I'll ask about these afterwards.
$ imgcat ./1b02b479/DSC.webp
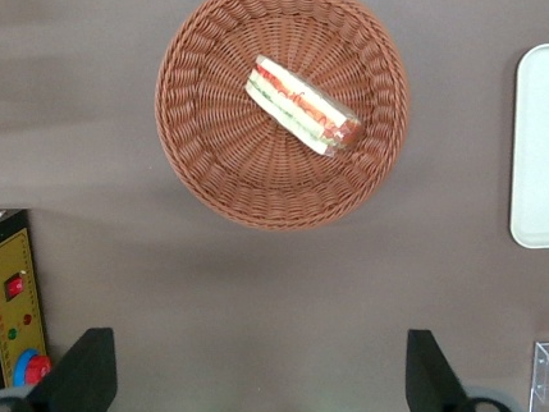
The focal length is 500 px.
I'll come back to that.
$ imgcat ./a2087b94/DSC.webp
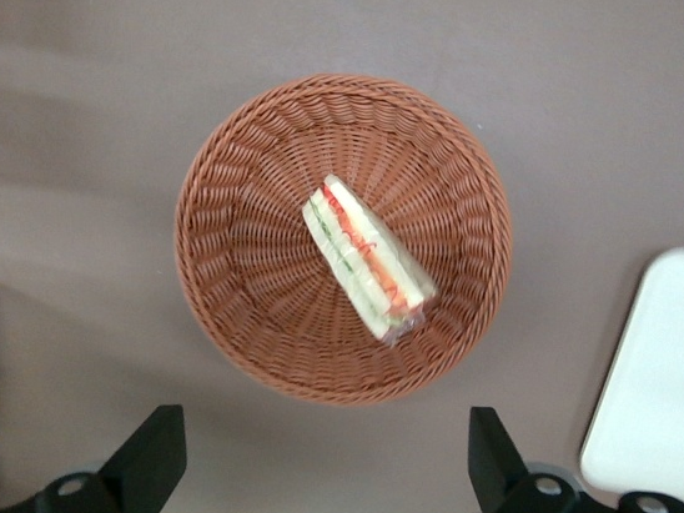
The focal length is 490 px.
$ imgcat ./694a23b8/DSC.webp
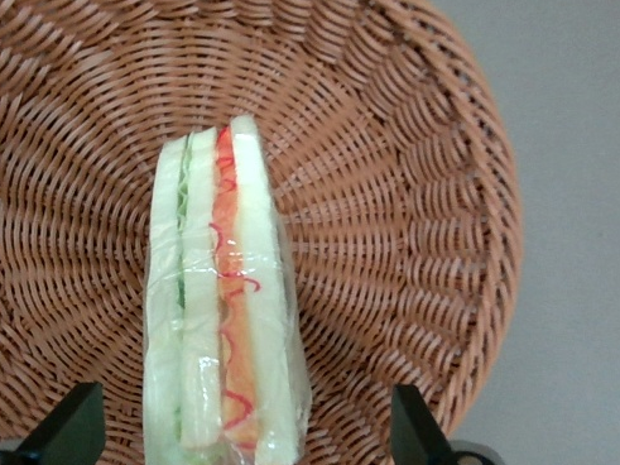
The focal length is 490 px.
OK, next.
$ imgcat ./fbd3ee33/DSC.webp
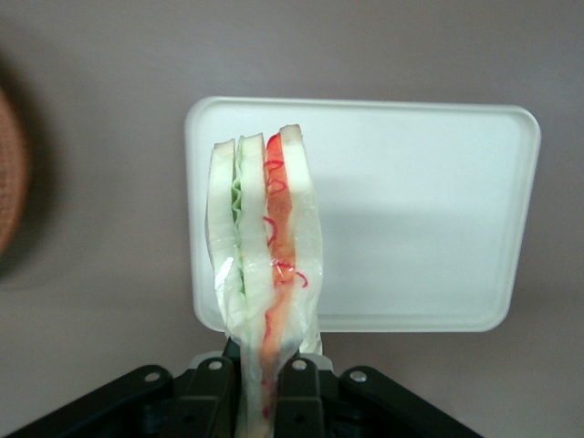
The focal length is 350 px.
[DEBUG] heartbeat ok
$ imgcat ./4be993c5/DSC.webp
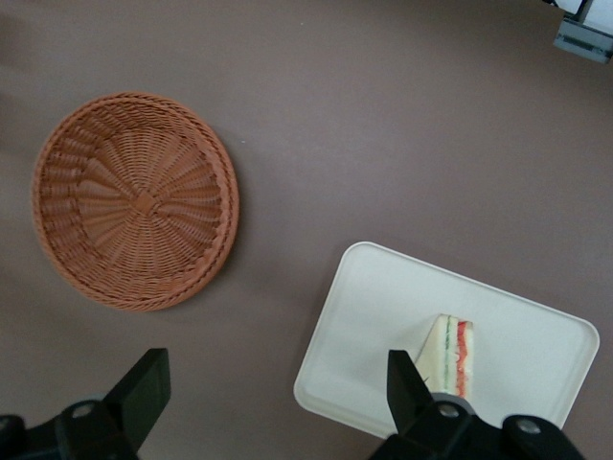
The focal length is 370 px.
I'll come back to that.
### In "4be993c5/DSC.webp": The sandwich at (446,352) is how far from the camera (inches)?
20in.

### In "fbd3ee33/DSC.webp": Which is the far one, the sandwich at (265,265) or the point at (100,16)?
The point at (100,16) is further away.

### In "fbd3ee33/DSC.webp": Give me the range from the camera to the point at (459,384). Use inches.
Roughly 18in.

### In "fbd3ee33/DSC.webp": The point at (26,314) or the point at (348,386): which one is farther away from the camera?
Farther: the point at (26,314)

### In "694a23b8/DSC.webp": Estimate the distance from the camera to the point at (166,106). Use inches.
Its depth is about 9in.

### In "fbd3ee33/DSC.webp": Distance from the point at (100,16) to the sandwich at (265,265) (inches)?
14in or so.

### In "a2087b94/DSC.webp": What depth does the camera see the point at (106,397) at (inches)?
21in, roughly.

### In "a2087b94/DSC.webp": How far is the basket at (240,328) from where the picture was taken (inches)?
The camera is 18in from the basket at (240,328).

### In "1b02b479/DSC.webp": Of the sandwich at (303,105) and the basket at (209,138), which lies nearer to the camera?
That would be the sandwich.

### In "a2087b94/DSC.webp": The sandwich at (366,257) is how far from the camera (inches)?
The depth is 15in.

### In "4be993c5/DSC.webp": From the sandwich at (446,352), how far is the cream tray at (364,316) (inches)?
I'd say 5in.

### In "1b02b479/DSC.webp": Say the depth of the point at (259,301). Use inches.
The depth is 28in.

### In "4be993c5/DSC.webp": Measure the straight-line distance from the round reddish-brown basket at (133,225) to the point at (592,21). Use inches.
That's roughly 27in.

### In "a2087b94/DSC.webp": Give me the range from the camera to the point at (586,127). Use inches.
17in.

